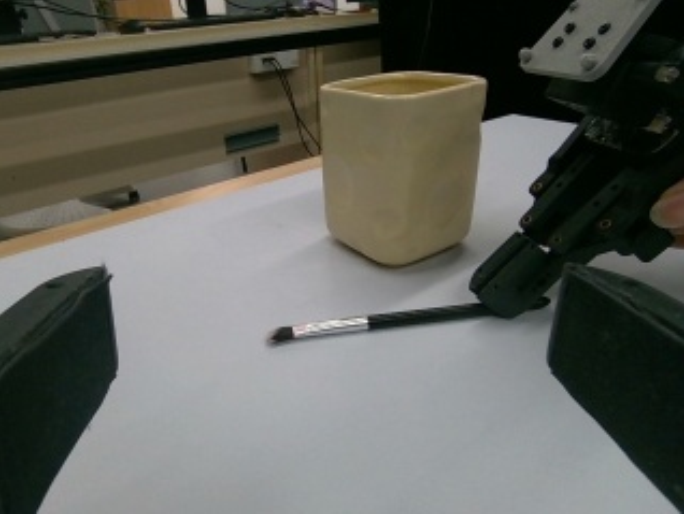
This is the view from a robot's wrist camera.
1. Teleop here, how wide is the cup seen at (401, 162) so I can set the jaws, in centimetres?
The cup seen at (401, 162): about 9.6 cm.
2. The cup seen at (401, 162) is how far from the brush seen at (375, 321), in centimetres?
approx 9.1 cm
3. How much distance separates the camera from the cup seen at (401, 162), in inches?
Somewhere near 10.4 in.
